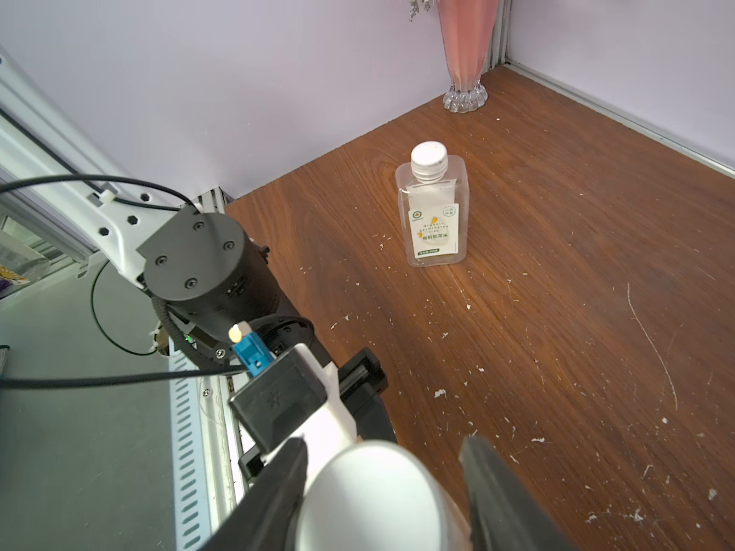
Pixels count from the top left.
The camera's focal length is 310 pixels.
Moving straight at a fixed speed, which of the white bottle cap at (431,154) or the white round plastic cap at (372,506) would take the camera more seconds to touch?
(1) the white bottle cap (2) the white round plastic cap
(1) the white bottle cap
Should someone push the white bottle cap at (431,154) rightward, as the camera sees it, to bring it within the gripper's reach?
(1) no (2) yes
(1) no
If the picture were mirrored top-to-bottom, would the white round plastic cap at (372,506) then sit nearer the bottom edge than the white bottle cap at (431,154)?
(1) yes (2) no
(2) no
